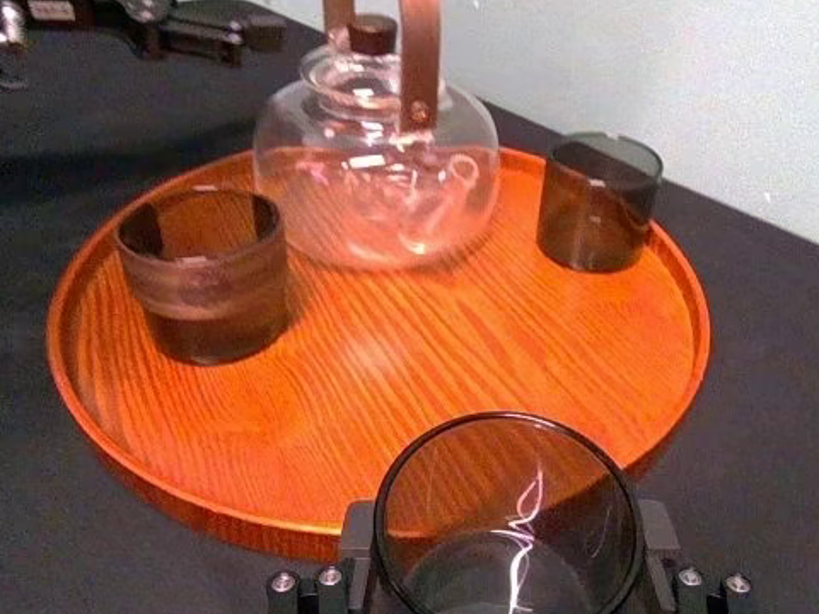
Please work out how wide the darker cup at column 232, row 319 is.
64 mm
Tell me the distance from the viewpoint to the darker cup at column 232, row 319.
293 mm
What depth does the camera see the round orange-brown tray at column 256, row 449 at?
273 mm
